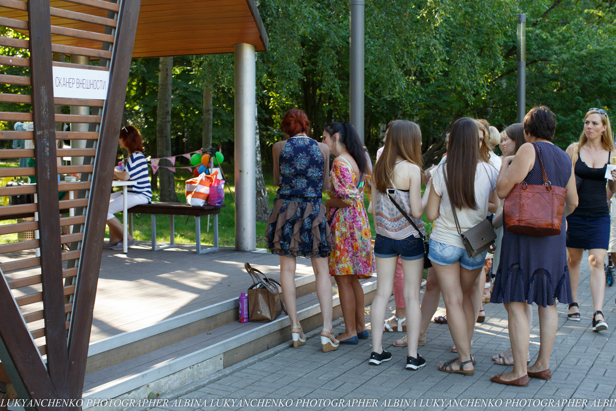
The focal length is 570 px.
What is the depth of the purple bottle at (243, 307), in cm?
521.9
